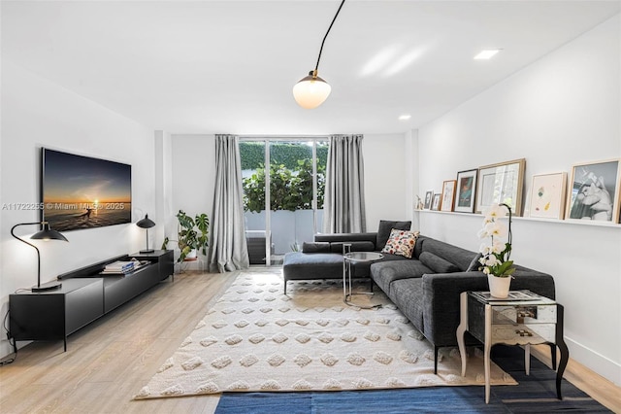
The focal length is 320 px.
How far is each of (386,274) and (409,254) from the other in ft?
3.59

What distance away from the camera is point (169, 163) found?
5.97m

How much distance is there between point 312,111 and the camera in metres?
4.56

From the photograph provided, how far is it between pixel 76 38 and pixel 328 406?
3189 millimetres

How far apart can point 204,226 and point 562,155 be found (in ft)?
17.1

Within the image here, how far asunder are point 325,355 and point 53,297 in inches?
95.0

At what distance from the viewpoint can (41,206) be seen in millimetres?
3145

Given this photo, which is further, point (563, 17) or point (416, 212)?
point (416, 212)

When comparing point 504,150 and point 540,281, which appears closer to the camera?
point 540,281

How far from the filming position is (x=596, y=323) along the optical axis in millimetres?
2383

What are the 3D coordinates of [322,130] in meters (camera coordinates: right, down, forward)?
(0.22, -1.38, 5.83)

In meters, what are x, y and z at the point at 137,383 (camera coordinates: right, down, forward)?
(-1.26, 1.28, 2.35)

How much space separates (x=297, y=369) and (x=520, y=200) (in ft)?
8.42

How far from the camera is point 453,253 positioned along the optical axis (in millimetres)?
3658

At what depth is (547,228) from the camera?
2.78 meters

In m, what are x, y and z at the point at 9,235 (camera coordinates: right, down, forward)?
(-2.64, 0.25, 2.82)

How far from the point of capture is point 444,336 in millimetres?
2438

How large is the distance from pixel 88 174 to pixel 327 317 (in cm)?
326

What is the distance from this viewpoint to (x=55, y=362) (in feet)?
8.78

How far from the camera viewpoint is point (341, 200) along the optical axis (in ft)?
20.1

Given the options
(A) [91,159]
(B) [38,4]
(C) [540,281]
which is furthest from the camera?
(A) [91,159]

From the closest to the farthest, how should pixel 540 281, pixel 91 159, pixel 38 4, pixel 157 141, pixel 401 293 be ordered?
1. pixel 38 4
2. pixel 540 281
3. pixel 401 293
4. pixel 91 159
5. pixel 157 141
